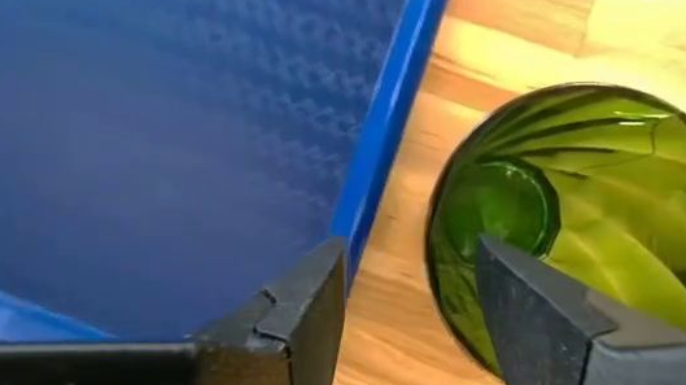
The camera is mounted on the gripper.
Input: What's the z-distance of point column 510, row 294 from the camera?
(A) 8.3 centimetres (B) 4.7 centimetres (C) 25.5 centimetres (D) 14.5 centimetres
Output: (A)
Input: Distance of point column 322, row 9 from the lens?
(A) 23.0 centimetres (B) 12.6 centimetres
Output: (A)
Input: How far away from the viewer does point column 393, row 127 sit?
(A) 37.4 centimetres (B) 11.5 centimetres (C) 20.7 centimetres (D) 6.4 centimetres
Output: (C)
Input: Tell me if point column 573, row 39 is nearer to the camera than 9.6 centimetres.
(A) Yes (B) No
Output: (B)
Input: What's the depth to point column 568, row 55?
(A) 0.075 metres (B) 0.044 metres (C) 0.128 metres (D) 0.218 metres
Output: (D)
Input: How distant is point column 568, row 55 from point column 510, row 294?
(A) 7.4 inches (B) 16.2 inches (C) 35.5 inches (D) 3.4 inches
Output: (A)
